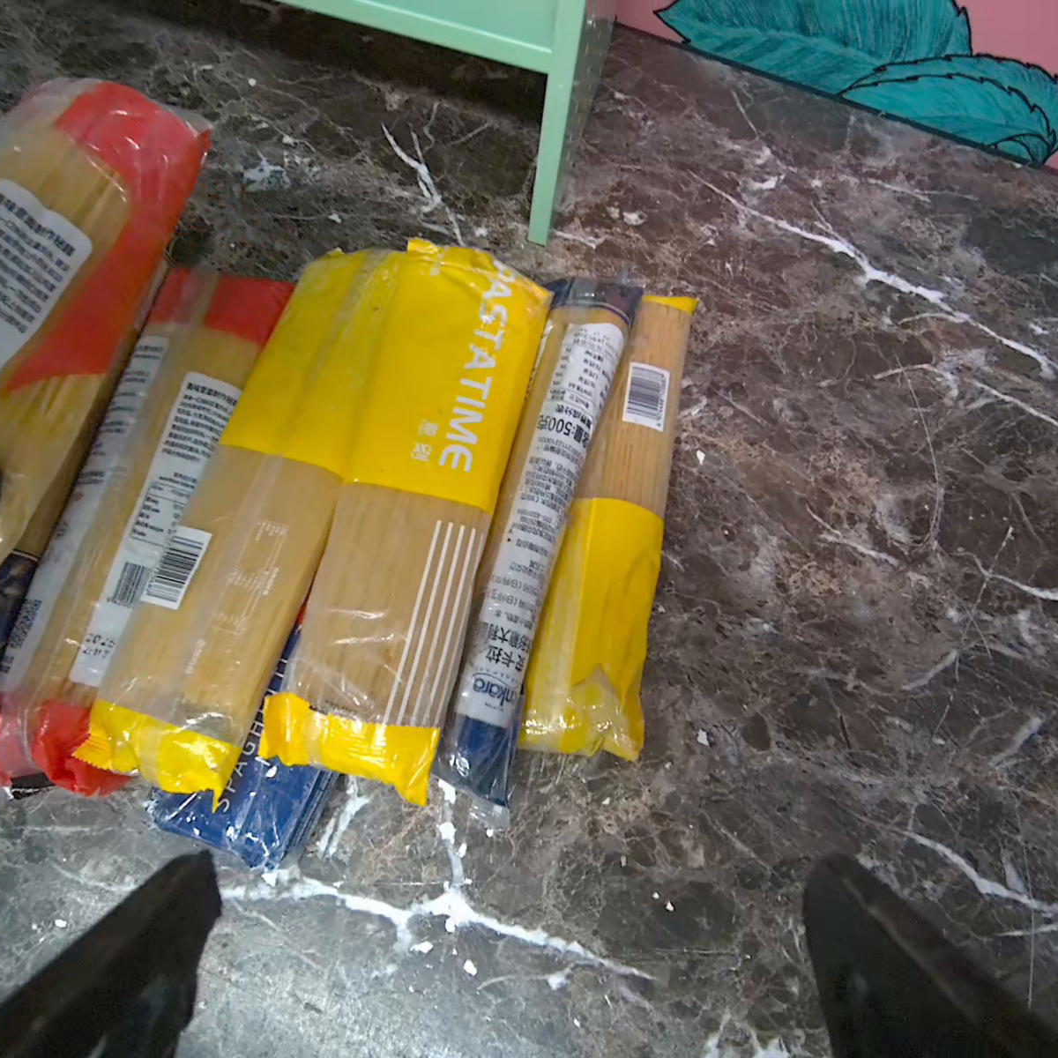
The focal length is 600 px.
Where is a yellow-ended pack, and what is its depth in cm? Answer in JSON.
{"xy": [353, 718], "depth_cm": 24.7}
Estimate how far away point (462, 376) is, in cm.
30.5
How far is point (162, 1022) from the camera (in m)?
0.084
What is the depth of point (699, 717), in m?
0.323
